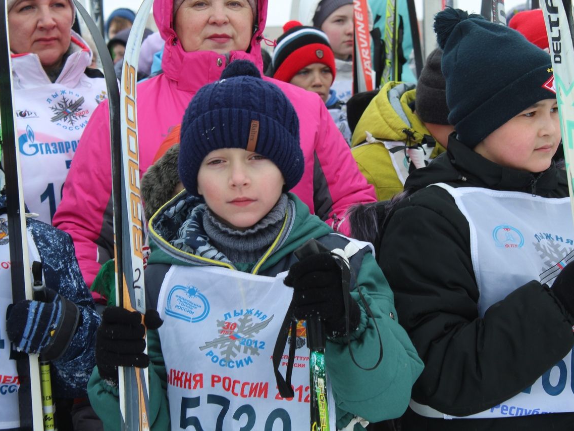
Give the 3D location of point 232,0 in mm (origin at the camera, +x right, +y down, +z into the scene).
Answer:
(-232, -922, 3231)

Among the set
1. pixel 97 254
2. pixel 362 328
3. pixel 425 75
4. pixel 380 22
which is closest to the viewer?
pixel 362 328

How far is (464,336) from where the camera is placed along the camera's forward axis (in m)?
2.12

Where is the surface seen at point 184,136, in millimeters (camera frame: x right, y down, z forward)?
(-318, -244, 2335)

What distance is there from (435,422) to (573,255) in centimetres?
66

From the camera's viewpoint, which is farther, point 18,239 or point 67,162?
point 67,162

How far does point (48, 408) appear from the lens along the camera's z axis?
222 cm

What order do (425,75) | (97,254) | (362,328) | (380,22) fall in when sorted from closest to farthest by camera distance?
1. (362,328)
2. (97,254)
3. (425,75)
4. (380,22)

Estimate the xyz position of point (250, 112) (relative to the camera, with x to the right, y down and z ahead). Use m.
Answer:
(-0.11, -0.31, 2.25)

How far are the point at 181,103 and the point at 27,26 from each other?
902mm

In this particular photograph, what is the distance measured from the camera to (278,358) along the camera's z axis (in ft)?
6.16

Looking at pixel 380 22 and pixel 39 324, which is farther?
pixel 380 22

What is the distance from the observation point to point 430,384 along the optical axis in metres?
2.14

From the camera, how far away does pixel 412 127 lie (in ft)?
12.0

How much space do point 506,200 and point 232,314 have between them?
3.05 feet

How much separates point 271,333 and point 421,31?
25.8 feet

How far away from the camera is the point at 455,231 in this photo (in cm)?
225

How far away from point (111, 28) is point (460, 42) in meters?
7.80

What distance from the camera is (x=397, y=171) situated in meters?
3.58

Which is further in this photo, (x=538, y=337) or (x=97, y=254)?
(x=97, y=254)

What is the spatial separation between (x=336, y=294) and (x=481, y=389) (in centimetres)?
60

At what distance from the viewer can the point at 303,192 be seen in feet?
9.81

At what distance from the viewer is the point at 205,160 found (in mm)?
2278
